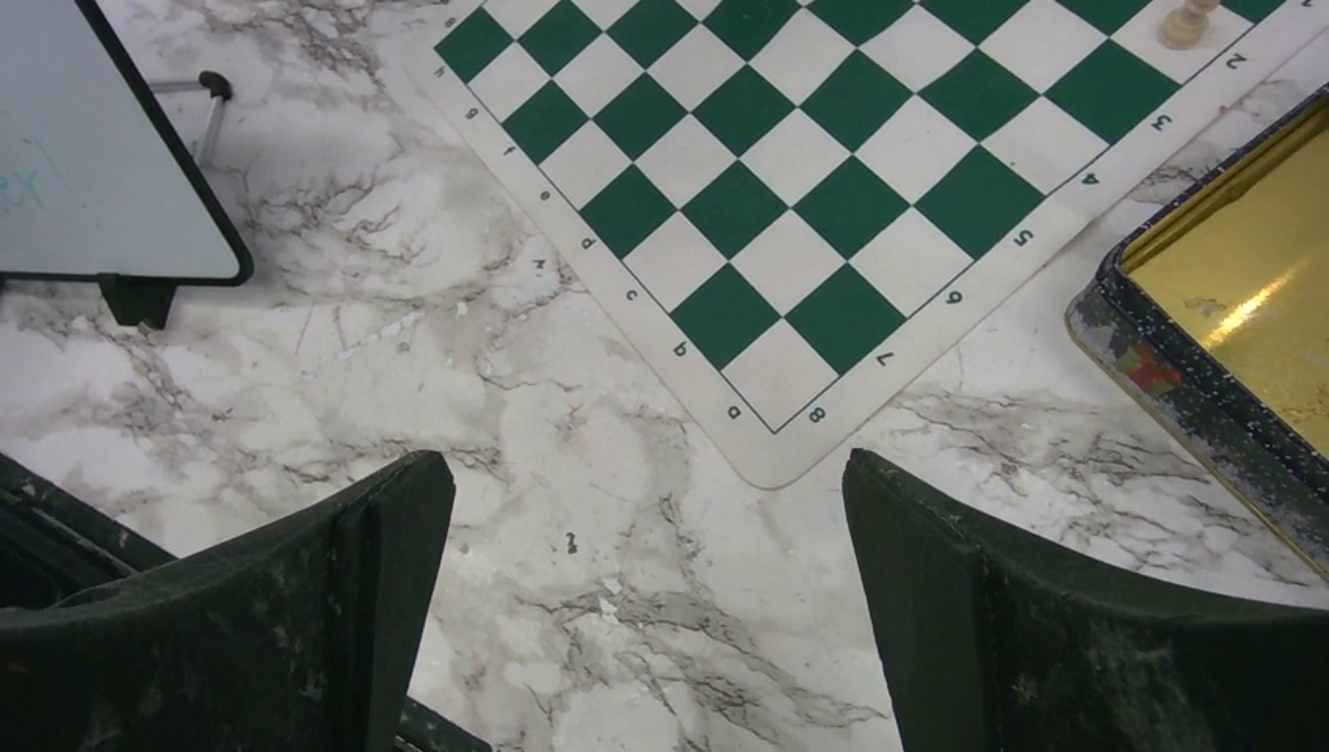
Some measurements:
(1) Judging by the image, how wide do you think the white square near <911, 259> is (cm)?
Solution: Side to side, the width of the white square near <911, 259> is about 3.6 cm.
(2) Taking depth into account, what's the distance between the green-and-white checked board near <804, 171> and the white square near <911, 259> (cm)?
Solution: The straight-line distance between the green-and-white checked board near <804, 171> and the white square near <911, 259> is 6.4 cm.
